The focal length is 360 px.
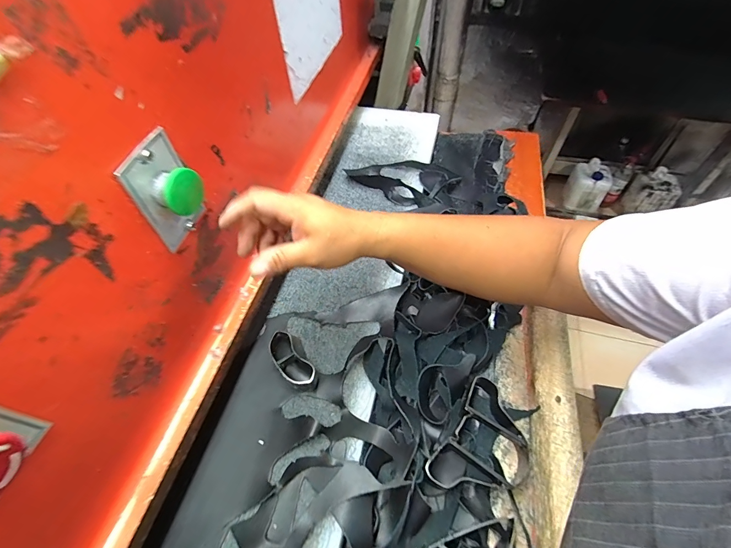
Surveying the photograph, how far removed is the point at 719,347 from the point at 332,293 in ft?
1.346

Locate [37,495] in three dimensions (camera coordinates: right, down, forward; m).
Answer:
(-0.225, 0.152, 0.246)

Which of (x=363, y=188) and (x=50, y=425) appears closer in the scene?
(x=50, y=425)

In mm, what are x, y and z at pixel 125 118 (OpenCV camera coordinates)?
(-173, -112, 258)

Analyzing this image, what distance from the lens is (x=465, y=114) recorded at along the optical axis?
6.749ft

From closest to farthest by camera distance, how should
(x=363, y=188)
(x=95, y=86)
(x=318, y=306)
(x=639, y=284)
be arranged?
(x=95, y=86) → (x=639, y=284) → (x=318, y=306) → (x=363, y=188)

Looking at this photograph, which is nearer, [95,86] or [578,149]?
[95,86]

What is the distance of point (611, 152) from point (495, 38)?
36.96 inches

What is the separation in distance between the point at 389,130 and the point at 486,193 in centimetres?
25.4

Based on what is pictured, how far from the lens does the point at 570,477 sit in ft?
1.198

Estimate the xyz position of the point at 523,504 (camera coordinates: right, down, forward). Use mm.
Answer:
(169, 247, 383)

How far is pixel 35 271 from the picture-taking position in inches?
8.54

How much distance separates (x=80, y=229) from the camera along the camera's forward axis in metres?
0.239

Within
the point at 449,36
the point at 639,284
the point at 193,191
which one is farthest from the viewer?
the point at 449,36

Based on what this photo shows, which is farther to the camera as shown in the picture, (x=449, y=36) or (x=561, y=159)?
(x=561, y=159)

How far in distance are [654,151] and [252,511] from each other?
2480 mm

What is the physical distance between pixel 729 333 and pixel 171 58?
0.423m

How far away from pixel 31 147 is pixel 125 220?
0.251ft

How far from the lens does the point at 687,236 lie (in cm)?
26.0

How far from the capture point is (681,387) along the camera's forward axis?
234mm

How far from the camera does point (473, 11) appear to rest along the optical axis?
64.74 inches

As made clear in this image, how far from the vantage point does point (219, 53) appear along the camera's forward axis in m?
0.340

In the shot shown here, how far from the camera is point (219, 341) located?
1.346 ft
